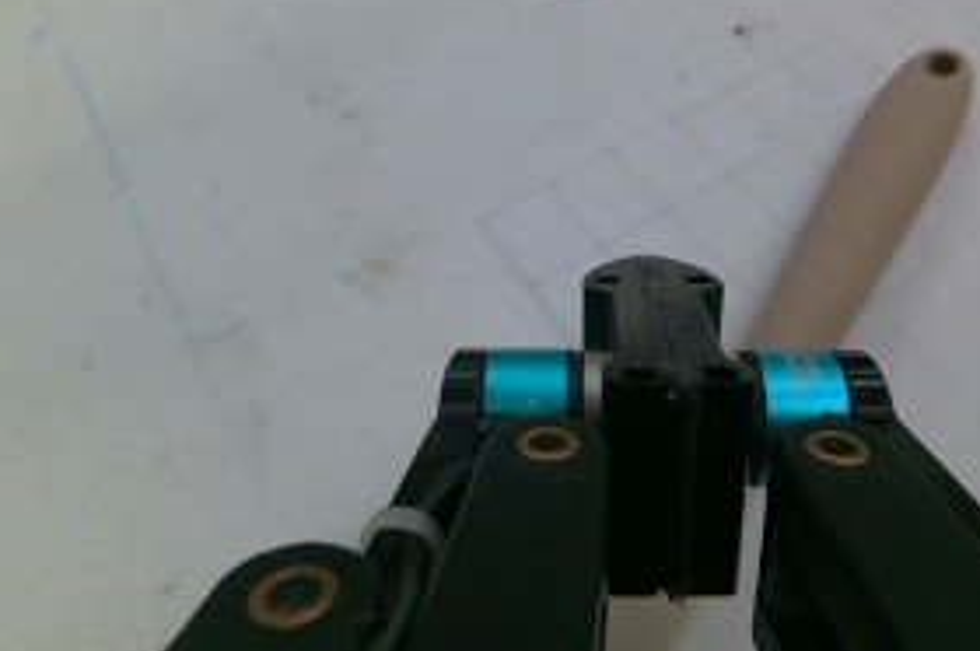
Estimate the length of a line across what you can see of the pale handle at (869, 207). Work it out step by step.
Real size ≈ 2.1 cm
Edge pixels: (826, 183), (905, 227)
Size in the image = sqrt((905 - 826)^2 + (227 - 183)^2) = 90 px
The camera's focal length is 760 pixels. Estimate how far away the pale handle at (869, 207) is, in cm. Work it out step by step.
Depth = focal length * real size / size in the image = 760 * 2.1 / 90 = 17.7 cm
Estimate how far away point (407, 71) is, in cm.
22.0
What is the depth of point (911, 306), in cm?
16.7
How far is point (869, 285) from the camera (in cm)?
16.6
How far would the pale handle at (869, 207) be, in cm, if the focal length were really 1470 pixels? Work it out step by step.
Depth = focal length * real size / size in the image = 1470 * 2.1 / 90 = 34.3 cm
